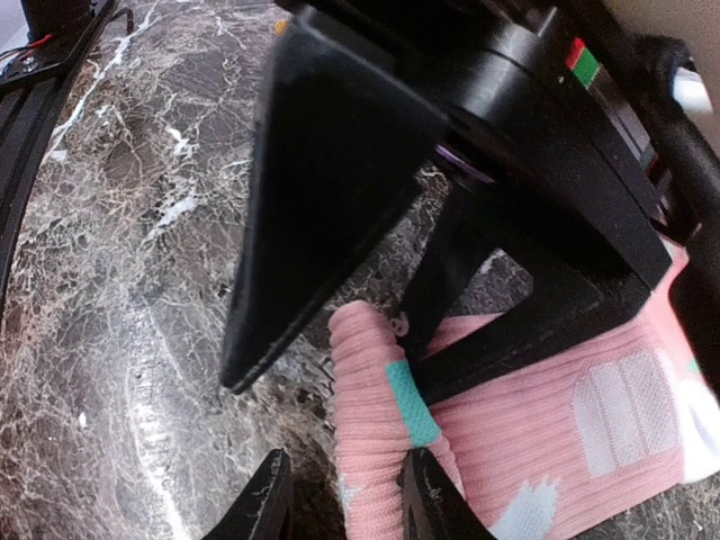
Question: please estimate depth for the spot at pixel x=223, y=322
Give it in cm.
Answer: 12.5 cm.

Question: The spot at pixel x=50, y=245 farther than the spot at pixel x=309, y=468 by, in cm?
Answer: 2.9 cm.

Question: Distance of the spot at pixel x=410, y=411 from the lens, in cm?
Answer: 9.3 cm.

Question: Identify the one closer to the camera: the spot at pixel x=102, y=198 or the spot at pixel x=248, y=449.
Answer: The spot at pixel x=248, y=449.

